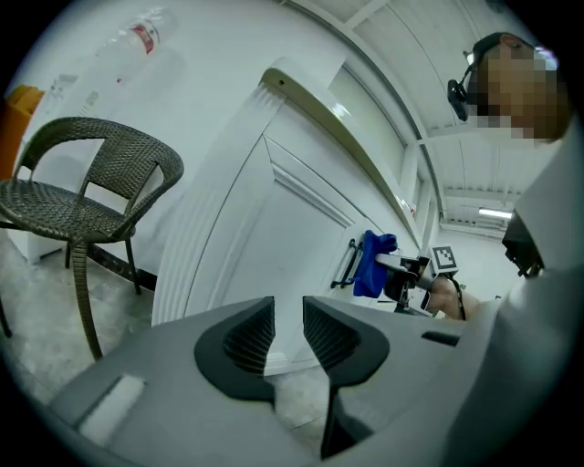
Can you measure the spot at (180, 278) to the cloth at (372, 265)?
37.5cm.

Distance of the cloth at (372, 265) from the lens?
29.0cm.

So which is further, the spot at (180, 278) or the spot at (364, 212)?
The spot at (364, 212).

